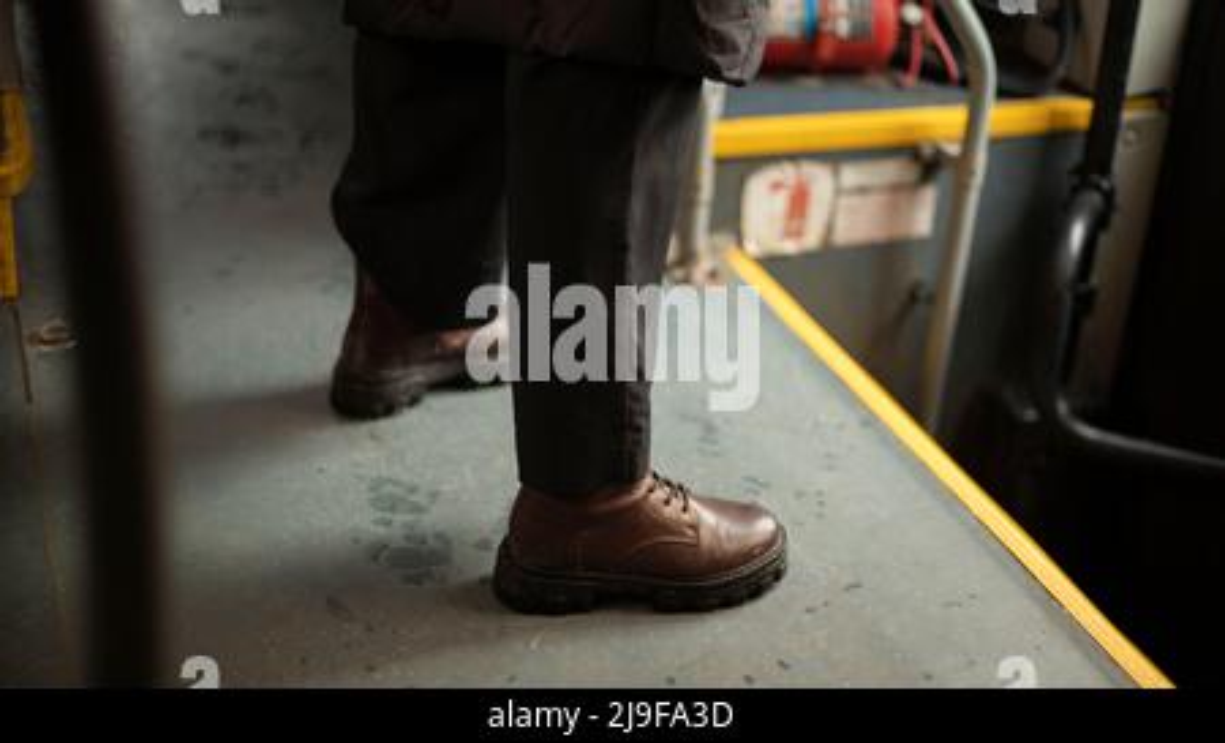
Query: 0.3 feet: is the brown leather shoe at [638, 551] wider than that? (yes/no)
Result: Yes
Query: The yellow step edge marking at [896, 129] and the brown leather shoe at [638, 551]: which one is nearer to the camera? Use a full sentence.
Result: Comparing the yellow step edge marking at [896, 129] and the brown leather shoe at [638, 551], the smaller distance from the camera belongs to the brown leather shoe.
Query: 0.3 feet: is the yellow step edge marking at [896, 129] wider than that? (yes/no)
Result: No
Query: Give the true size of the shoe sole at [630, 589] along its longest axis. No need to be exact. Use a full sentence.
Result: A ruler laid along the shoe sole at [630, 589] would read about 1 foot.
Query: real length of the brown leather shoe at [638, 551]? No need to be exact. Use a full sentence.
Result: The real-world length of the brown leather shoe at [638, 551] comes to approximately 1 foot.
